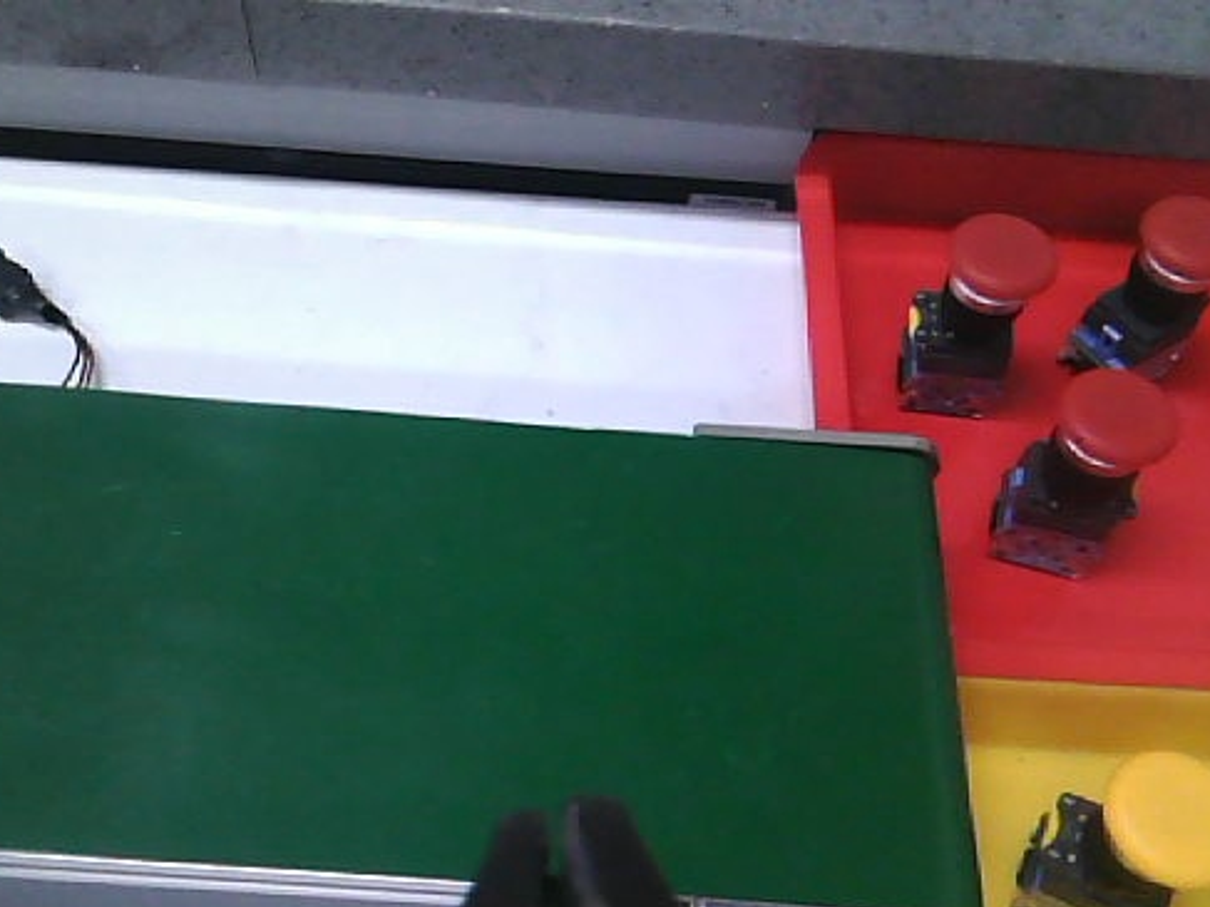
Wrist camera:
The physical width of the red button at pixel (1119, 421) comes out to 3.5 centimeters.
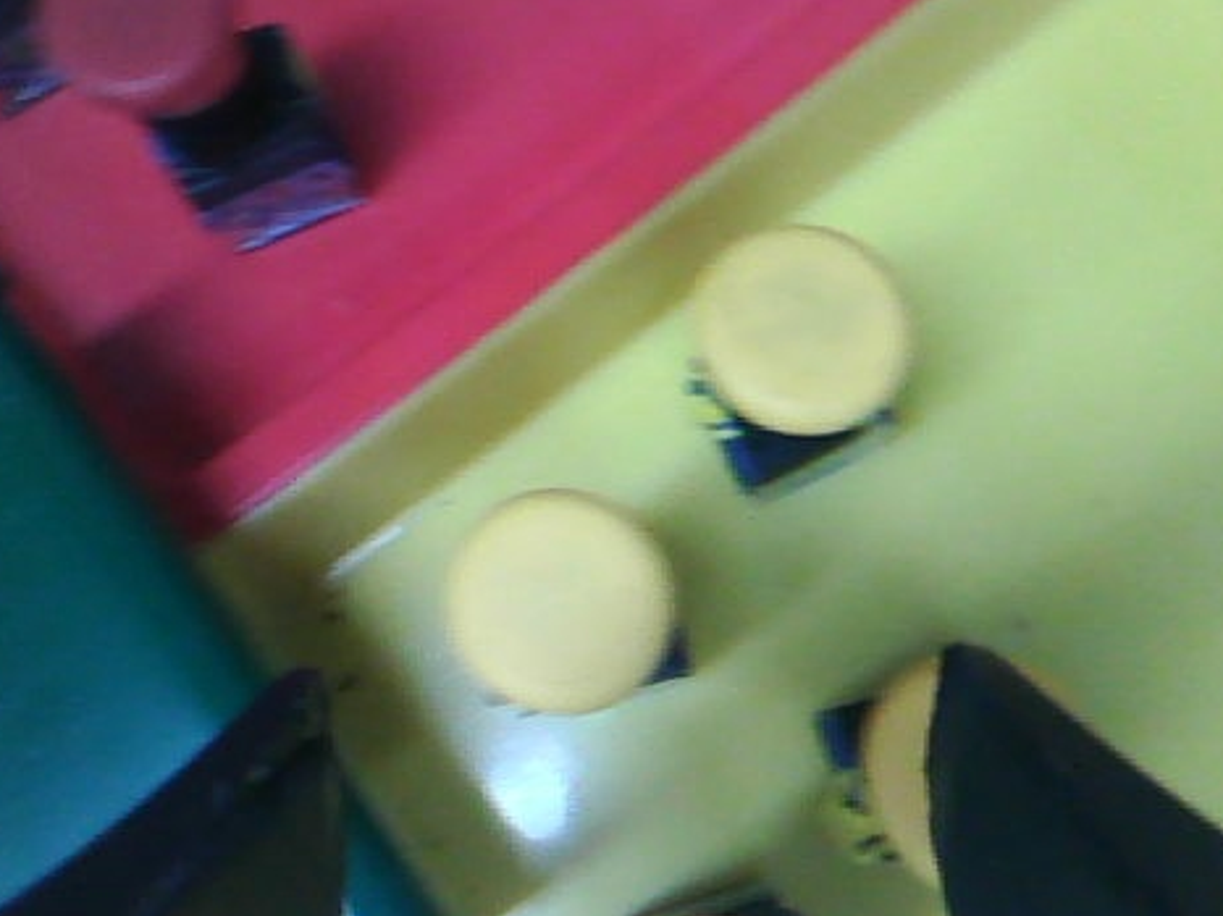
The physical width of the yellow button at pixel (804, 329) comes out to 3.6 centimeters.
